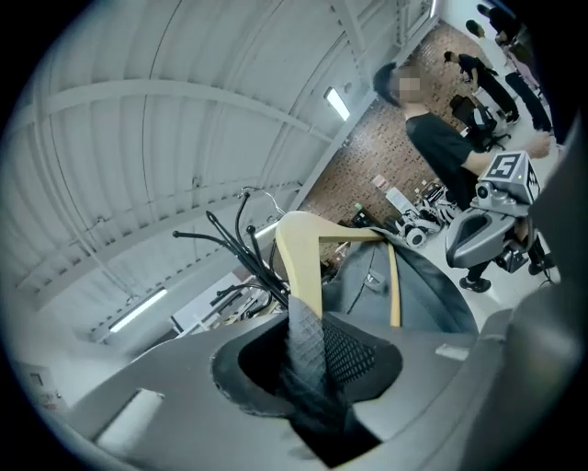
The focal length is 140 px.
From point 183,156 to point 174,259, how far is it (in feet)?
5.81

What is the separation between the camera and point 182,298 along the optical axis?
7.871 feet

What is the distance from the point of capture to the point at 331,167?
3.23m

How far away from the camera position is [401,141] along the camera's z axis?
2.18m

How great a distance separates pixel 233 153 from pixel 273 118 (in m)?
0.72

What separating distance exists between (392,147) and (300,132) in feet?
6.60

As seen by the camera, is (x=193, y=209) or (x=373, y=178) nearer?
(x=193, y=209)

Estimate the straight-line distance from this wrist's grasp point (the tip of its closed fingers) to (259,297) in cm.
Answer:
333.8

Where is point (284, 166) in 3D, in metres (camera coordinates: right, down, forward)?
(-0.252, -1.456, 2.696)

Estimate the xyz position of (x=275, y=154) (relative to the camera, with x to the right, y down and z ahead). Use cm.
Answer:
(-36.6, -142.4, 216.1)

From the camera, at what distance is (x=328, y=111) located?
6.861 feet

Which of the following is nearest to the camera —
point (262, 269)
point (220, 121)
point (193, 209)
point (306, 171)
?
point (262, 269)

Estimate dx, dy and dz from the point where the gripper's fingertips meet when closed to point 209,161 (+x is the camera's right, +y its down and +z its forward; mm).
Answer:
(-1016, -934, 1236)

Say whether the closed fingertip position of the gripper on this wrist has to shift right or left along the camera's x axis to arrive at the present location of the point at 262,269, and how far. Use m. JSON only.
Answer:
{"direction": "left", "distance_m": 0.113}

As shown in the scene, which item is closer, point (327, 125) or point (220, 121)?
point (220, 121)

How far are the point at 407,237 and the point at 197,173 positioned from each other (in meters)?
2.95

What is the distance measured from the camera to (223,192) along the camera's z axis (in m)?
1.92

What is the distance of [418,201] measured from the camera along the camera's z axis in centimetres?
236.8

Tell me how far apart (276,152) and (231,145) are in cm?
91.7

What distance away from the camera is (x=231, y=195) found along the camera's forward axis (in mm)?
2117

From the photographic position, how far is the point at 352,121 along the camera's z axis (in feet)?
8.11

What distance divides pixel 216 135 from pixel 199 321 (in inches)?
108.81

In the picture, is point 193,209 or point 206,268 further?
point 206,268

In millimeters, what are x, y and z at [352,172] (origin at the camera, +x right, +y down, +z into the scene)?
(1338, -1547, 3020)

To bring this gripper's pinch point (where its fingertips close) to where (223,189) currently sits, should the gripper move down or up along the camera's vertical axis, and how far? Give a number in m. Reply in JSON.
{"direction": "up", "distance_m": 0.755}

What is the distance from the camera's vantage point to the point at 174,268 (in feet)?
6.67

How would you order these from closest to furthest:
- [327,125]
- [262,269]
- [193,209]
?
[262,269] → [193,209] → [327,125]
